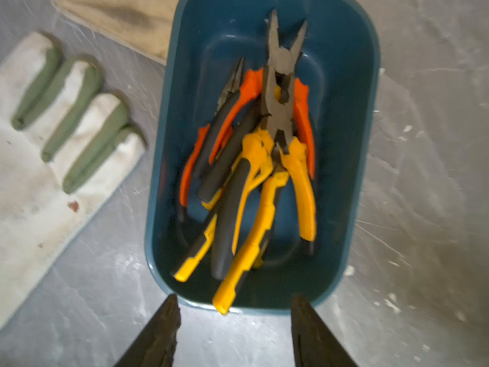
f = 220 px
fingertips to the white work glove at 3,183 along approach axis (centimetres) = 11.5
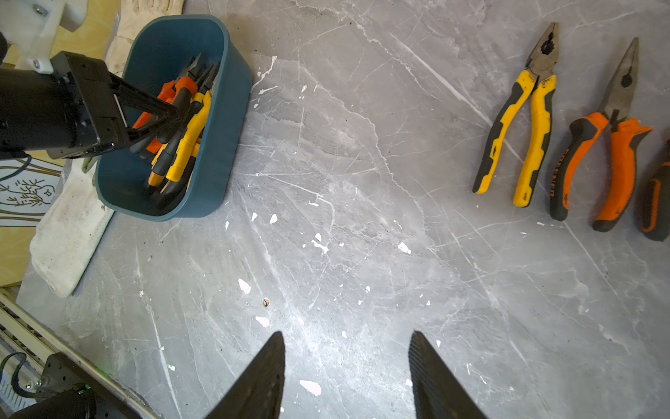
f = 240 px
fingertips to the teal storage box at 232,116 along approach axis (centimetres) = 25.5
